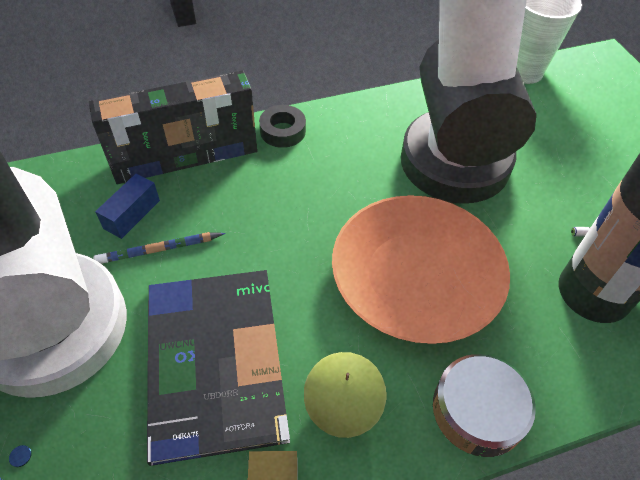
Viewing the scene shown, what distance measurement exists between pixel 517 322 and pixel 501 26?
287 mm

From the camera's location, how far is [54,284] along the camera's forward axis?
1.439 ft

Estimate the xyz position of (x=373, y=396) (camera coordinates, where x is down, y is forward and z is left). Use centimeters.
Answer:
(13.0, 47.8, -4.4)

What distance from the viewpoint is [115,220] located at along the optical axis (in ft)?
2.023

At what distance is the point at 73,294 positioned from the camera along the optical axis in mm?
457

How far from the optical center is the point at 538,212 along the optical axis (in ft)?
2.214

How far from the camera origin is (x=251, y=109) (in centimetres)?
66.6

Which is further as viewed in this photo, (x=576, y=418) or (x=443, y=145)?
(x=443, y=145)

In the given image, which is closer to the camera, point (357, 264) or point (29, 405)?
point (29, 405)

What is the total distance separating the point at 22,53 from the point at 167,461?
229.0 centimetres

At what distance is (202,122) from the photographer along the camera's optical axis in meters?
0.657

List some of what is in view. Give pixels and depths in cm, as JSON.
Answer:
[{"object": "box", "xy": [176, 126], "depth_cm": 64.9}, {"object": "block", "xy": [128, 206], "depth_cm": 62.8}]

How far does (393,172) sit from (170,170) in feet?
0.889

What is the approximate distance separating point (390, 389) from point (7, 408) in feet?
1.153

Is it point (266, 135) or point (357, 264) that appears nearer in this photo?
point (357, 264)

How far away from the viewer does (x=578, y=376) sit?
554mm

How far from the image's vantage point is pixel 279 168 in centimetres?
70.8

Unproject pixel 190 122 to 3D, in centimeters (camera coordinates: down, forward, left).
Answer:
(-13.3, 65.1, 14.6)
